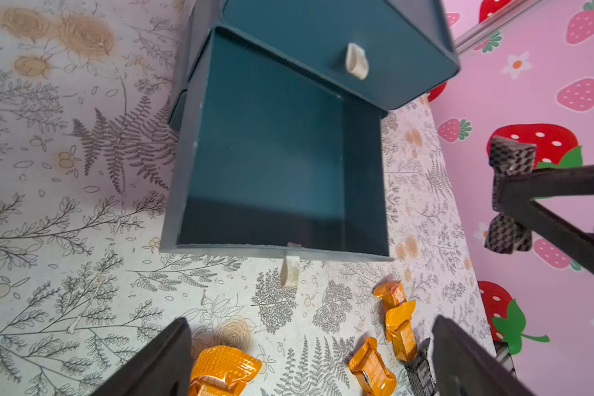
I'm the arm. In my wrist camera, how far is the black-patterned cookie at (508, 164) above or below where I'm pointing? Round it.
2 centimeters up.
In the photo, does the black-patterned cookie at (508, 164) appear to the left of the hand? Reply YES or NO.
NO.
